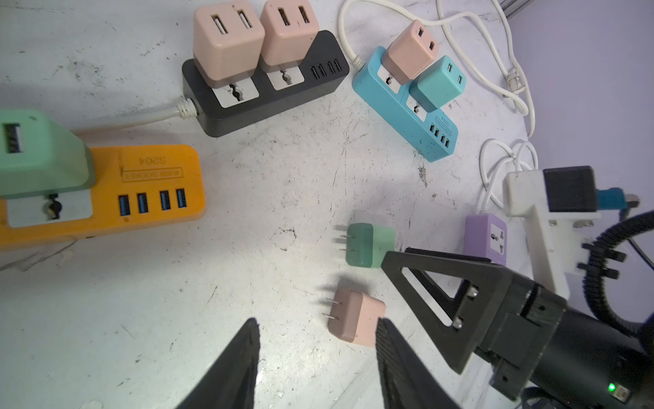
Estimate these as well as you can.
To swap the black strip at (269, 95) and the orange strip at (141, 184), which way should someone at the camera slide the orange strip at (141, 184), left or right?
right

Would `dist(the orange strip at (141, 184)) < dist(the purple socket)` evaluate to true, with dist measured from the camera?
yes

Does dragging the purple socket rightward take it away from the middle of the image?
yes

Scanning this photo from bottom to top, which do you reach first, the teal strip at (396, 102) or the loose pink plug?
the loose pink plug

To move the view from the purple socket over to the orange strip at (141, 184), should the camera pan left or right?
left

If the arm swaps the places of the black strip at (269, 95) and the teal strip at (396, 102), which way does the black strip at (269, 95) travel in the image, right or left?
right

